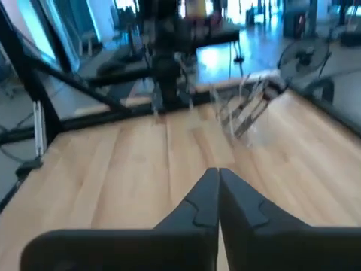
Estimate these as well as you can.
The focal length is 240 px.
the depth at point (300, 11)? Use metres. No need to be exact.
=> ~4.00m
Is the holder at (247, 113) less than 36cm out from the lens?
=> nope
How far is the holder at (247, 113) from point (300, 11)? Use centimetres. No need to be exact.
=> ~447cm
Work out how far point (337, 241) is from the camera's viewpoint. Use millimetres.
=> ~34mm
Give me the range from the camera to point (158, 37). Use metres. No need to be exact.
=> ~0.51m
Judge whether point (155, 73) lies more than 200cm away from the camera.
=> nope
